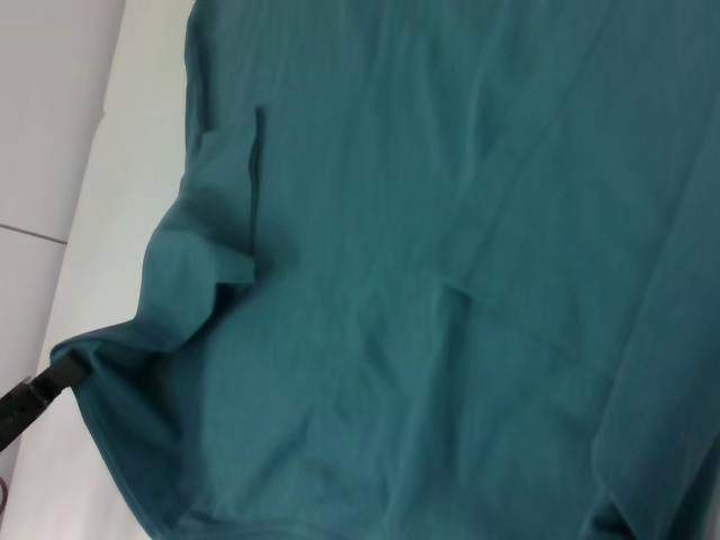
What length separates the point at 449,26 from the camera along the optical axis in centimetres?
32.8

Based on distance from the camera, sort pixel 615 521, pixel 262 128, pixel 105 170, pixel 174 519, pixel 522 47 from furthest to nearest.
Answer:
pixel 105 170, pixel 262 128, pixel 174 519, pixel 522 47, pixel 615 521

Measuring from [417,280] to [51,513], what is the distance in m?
0.507

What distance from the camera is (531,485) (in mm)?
228

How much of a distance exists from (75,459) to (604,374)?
53.6cm

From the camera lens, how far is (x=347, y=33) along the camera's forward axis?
0.404 meters

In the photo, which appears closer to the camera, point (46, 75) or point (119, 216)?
point (119, 216)

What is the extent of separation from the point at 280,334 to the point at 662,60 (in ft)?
0.759

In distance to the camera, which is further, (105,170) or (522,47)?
(105,170)

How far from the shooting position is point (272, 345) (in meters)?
0.378

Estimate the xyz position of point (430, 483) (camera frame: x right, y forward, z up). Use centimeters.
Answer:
(2.4, 26.0, -8.0)

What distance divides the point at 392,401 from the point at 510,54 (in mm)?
155

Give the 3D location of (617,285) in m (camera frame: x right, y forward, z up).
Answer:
(0.081, 0.223, -0.004)

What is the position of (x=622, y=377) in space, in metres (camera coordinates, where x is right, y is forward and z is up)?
(0.080, 0.214, -0.033)

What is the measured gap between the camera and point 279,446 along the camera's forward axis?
34.6 cm

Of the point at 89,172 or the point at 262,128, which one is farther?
the point at 89,172

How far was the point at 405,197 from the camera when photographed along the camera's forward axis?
0.320 m

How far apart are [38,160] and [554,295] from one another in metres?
0.764

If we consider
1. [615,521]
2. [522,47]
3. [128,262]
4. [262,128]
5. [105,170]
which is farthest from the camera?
[105,170]

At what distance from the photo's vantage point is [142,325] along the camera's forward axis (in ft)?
1.476

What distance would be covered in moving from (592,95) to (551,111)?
0.057ft

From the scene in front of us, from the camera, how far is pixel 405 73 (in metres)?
0.347

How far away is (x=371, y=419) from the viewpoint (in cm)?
29.7
